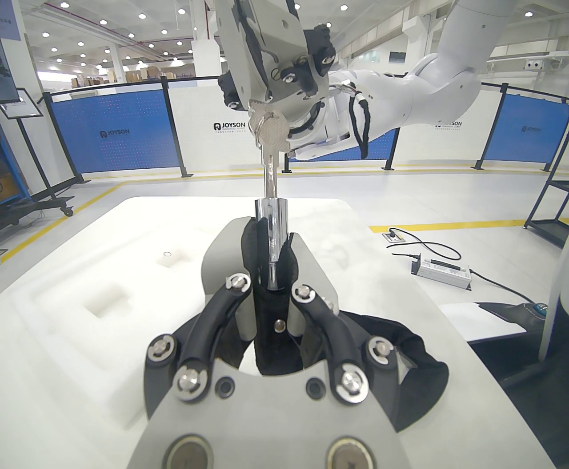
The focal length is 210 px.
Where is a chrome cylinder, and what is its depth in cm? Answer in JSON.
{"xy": [271, 212], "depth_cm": 11.8}
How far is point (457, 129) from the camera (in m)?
2.719
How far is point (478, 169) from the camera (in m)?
2.907
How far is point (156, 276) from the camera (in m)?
0.258
